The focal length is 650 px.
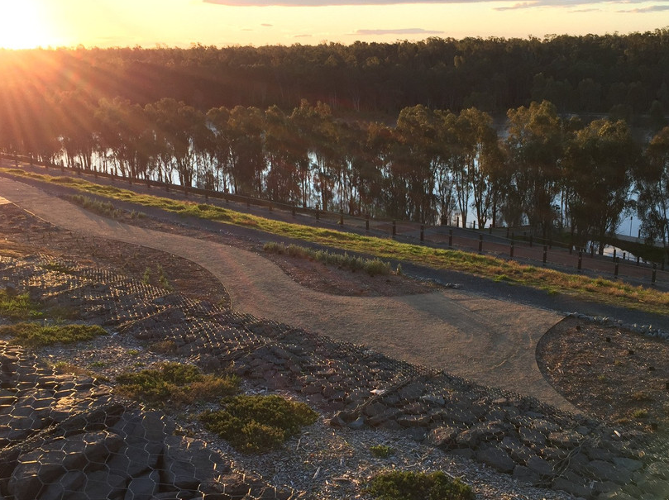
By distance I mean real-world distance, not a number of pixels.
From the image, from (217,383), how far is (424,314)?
23.4 ft

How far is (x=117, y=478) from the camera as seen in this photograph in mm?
6325

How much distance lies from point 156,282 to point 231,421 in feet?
30.5

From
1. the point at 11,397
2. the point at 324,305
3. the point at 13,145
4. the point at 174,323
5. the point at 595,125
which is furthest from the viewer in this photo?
the point at 13,145

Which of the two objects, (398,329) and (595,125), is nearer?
(398,329)

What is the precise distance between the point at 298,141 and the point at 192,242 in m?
32.2

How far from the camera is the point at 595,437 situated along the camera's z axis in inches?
345

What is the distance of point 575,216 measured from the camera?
39.4 metres

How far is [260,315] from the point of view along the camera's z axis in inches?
582

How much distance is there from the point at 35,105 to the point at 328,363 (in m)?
70.7

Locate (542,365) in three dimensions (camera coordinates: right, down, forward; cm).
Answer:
(416, 231, 1267)

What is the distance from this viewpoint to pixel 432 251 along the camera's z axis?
25604 millimetres

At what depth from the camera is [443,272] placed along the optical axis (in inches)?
820

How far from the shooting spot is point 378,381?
10547mm

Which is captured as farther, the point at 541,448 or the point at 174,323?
the point at 174,323

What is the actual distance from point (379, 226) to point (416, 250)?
10.3m

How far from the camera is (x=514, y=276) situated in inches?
815

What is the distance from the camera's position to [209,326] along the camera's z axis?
12647 mm

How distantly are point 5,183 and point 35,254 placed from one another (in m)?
18.8

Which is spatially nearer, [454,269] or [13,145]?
[454,269]

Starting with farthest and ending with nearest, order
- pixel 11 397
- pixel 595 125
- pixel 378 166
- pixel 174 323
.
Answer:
pixel 378 166
pixel 595 125
pixel 174 323
pixel 11 397

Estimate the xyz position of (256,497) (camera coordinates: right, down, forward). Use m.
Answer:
(-0.74, 2.37, 6.17)

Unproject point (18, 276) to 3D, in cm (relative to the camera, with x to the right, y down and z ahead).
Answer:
(-717, 61, 1503)
